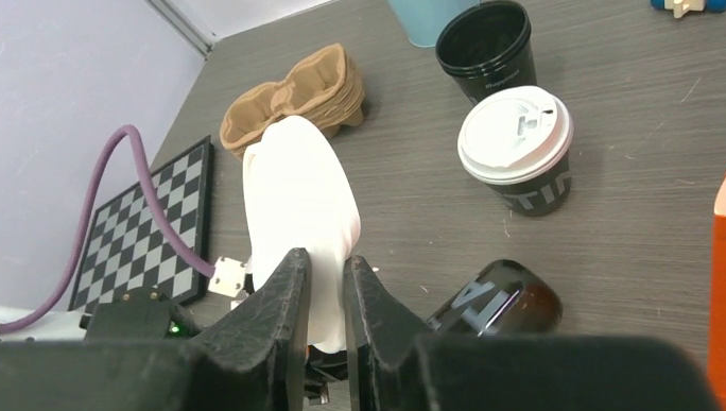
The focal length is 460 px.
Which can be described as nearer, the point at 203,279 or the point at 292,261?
the point at 292,261

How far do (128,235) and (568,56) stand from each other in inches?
27.85

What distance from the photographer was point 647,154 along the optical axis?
41.5 centimetres

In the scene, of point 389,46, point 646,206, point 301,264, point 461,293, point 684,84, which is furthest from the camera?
point 389,46

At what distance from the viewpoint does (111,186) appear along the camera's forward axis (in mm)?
906

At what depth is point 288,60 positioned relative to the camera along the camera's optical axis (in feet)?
2.71

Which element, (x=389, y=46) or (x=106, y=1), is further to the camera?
(x=106, y=1)

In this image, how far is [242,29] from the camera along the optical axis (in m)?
1.02

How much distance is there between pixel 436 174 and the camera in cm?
52.2

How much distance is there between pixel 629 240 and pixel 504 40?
0.23 m

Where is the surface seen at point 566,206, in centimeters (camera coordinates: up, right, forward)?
(-0.1, 18.5, 42.9)

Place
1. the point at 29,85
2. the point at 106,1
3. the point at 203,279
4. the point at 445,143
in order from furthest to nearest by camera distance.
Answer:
the point at 106,1 > the point at 29,85 > the point at 203,279 > the point at 445,143

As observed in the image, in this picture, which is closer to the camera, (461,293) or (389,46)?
(461,293)

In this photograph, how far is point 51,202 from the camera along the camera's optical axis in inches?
32.05

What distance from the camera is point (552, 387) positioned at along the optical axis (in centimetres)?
3.3

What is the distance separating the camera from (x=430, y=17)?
598 millimetres

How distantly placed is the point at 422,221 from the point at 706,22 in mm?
325

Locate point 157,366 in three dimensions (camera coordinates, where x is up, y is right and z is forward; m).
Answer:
(-0.012, -0.015, 0.032)

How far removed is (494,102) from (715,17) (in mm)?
243

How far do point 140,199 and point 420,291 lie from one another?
1.920ft

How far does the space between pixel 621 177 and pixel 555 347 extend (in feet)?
1.44

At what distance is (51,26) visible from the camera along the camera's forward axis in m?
0.81

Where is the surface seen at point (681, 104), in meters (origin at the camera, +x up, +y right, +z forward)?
(0.089, 0.282, 0.421)
